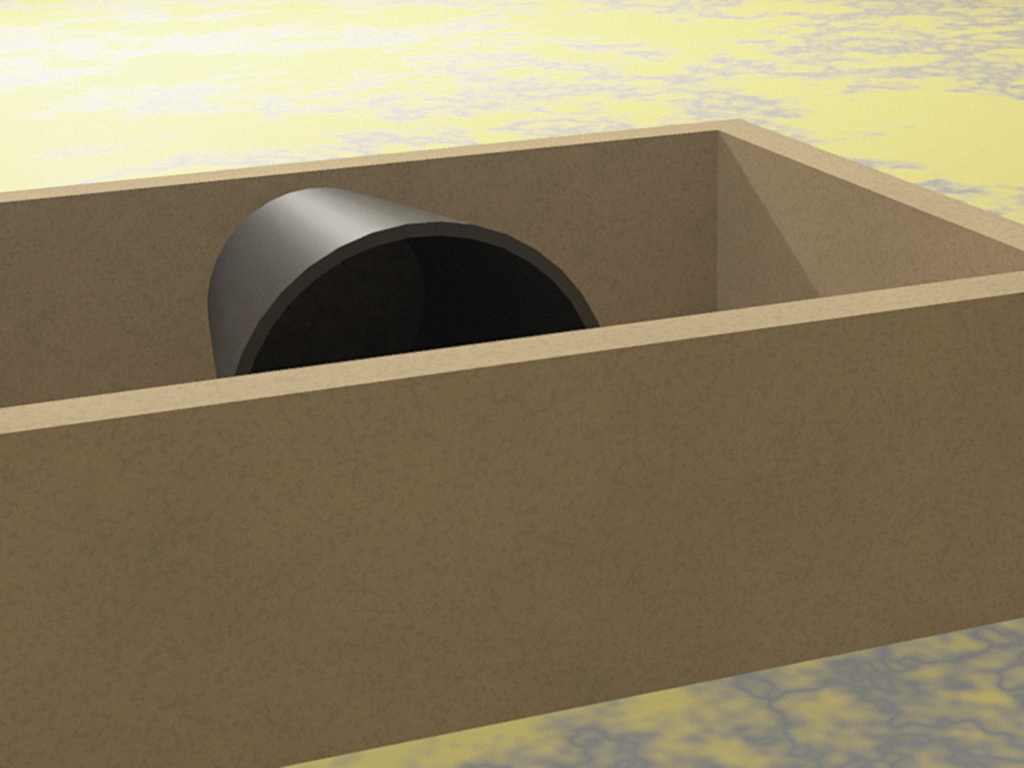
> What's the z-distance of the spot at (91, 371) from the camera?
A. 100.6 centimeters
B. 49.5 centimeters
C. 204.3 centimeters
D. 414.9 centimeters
B.
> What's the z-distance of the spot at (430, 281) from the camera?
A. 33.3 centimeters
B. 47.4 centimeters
B.
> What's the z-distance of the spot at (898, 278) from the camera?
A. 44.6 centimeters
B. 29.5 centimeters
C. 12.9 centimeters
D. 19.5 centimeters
A.
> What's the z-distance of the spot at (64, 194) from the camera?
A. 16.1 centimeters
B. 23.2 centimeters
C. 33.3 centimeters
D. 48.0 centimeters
D.
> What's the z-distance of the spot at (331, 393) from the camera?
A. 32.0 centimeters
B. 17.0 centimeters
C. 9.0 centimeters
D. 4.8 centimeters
A.
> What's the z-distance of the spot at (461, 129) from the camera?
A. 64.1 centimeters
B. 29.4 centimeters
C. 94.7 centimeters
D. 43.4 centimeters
C.
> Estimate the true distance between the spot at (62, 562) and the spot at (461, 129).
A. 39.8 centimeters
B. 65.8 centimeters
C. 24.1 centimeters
B.
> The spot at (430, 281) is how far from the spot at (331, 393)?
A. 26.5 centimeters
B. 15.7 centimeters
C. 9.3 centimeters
B.
